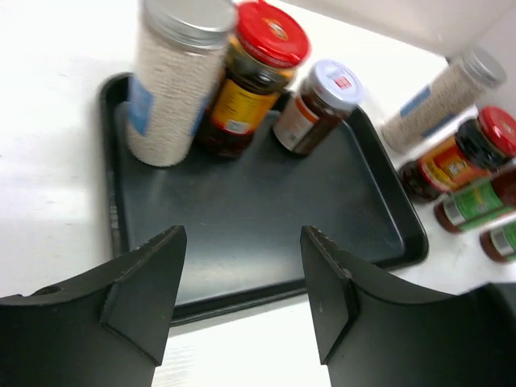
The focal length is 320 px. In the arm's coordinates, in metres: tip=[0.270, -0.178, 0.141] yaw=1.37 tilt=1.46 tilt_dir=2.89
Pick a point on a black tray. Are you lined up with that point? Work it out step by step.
Black tray: pixel (243, 209)
Going straight down, the gripper lands at: (179, 299)
Error right in the image ≈ 0.051 m
Error up in the image ≈ 0.093 m
Image right, in the arm's axes = (cos(yaw), sin(yaw)) = (cos(1.37), sin(1.37)) = (0.199, 0.980)
Image up, in the arm's axes = (-sin(yaw), cos(yaw)) = (-0.980, 0.199)
Move = error right × image right + error up × image up = 0.051 × (0.199, 0.980) + 0.093 × (-0.980, 0.199) = (-0.081, 0.068) m
Target = tip + move = (0.270, -0.178) + (-0.081, 0.068) = (0.189, -0.110) m
Distance to move = √((-0.081)² + 0.068²) = 0.106 m
Lined up (within 0.02 m)? 0.106 ≥ 0.02, so no
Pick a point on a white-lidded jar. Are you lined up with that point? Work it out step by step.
White-lidded jar: pixel (181, 46)
Going straight down, the gripper lands at: (179, 299)
Error right in the image ≈ -0.045 m
Error up in the image ≈ 0.110 m
Image right, in the arm's axes = (cos(yaw), sin(yaw)) = (cos(1.37), sin(1.37)) = (0.199, 0.980)
Image up, in the arm's axes = (-sin(yaw), cos(yaw)) = (-0.980, 0.199)
Move = error right × image right + error up × image up = -0.045 × (0.199, 0.980) + 0.110 × (-0.980, 0.199) = (-0.117, -0.022) m
Target = tip + move = (0.270, -0.178) + (-0.117, -0.022) = (0.153, -0.200) m
Distance to move = √((-0.117)² + (-0.022)²) = 0.119 m
Lined up (within 0.02 m)? 0.119 ≥ 0.02, so no
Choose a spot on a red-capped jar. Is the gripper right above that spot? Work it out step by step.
Red-capped jar: pixel (482, 145)
Going straight down, the gripper lands at: (179, 299)
Error right in the image ≈ 0.278 m
Error up in the image ≈ 0.162 m
Image right, in the arm's axes = (cos(yaw), sin(yaw)) = (cos(1.37), sin(1.37)) = (0.199, 0.980)
Image up, in the arm's axes = (-sin(yaw), cos(yaw)) = (-0.980, 0.199)
Move = error right × image right + error up × image up = 0.278 × (0.199, 0.980) + 0.162 × (-0.980, 0.199) = (-0.103, 0.305) m
Target = tip + move = (0.270, -0.178) + (-0.103, 0.305) = (0.167, 0.127) m
Distance to move = √((-0.103)² + 0.305²) = 0.322 m
Lined up (within 0.02 m)? 0.322 ≥ 0.02, so no
